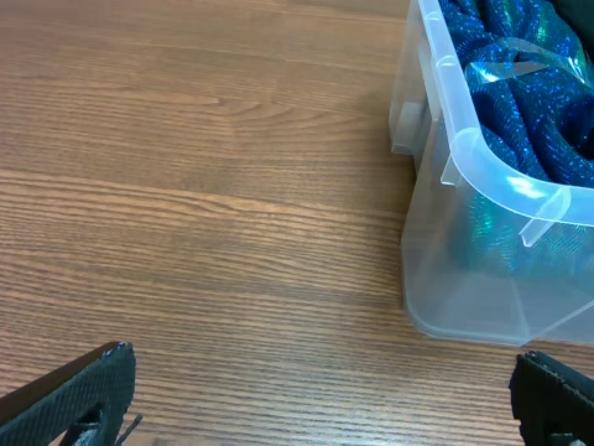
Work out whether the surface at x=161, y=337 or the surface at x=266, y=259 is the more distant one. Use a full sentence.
From the camera's viewpoint, the farther of the surface at x=161, y=337 and the surface at x=266, y=259 is the surface at x=266, y=259.

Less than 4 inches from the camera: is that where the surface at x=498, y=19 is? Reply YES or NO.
NO

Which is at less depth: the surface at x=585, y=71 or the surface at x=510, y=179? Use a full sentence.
Looking at the surface at x=585, y=71 and the surface at x=510, y=179, what sits nearer the lens is the surface at x=510, y=179.

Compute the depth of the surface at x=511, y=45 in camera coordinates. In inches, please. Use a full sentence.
The range from the camera to the surface at x=511, y=45 is 8.2 inches.

